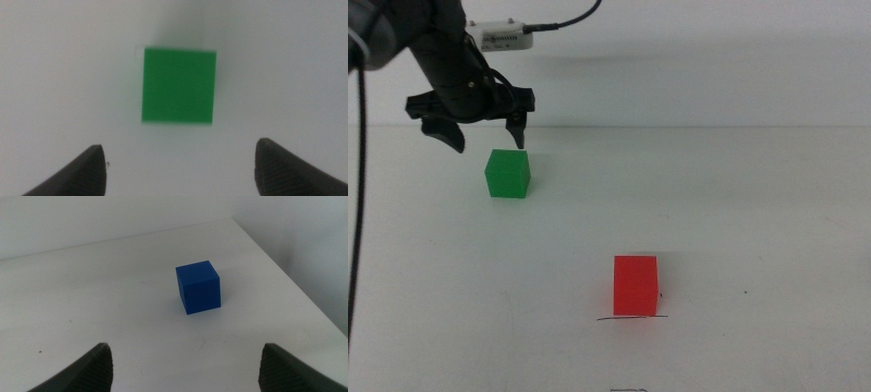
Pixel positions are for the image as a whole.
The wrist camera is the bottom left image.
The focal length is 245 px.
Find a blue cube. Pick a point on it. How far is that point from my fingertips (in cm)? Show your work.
Where the fingertips would meet: pixel (185, 361), depth ~ 11.9 cm
Blue cube: pixel (198, 287), depth ~ 32.2 cm
Ahead = object depth - fingertip depth = 32.2 - 11.9 = 20.3 cm
Right of the fingertips ~ 3.0 cm
Down from the fingertips ~ -4.3 cm
Total distance = sqrt(ahead**2 + right**2 + down**2) = sqrt(20.3**2 + 3.0**2 + (-4.3)**2) = 21.0 cm
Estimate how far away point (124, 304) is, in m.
0.39
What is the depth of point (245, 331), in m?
0.30
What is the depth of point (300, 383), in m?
0.08
